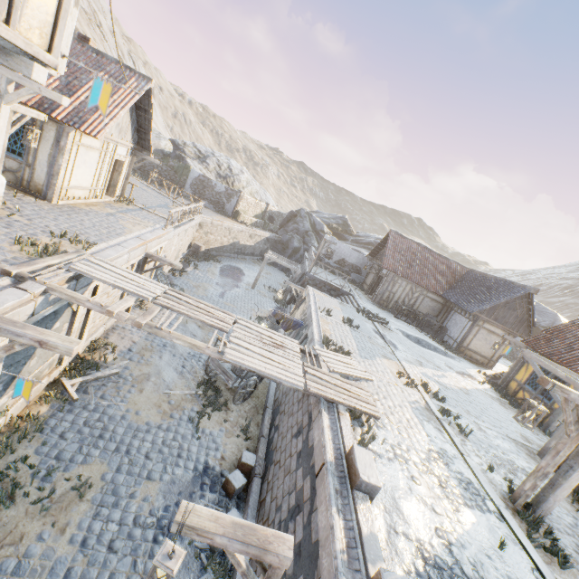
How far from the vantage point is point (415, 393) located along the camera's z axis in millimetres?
10172

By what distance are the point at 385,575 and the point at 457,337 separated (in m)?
20.3

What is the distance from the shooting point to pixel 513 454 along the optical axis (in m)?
9.27

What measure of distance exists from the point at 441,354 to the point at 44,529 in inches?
737

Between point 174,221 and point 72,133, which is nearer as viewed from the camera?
point 72,133

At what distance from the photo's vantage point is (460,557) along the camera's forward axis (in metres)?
4.71

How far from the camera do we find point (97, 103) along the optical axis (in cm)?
432

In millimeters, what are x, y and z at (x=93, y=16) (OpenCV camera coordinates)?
(-43511, -60594, 64312)

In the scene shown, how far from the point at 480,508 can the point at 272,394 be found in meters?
7.10

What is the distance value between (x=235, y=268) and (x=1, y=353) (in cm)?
2273

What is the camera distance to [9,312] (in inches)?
202

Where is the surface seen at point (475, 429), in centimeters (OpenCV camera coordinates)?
(626, 471, 975)

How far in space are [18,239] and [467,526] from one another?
1170cm

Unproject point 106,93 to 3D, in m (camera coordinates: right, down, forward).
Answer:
(-2.71, -2.90, 4.29)

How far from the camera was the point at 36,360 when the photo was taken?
695cm

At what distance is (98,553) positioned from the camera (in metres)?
5.33

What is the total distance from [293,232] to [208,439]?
3175cm

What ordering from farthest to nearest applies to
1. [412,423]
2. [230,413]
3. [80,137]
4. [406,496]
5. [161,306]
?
[80,137]
[230,413]
[412,423]
[161,306]
[406,496]

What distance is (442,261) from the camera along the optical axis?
25250mm

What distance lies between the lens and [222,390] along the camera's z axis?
416 inches

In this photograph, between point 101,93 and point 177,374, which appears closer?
point 101,93

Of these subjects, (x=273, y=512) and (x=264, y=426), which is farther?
(x=264, y=426)

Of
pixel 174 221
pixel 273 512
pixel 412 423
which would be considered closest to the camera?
pixel 273 512
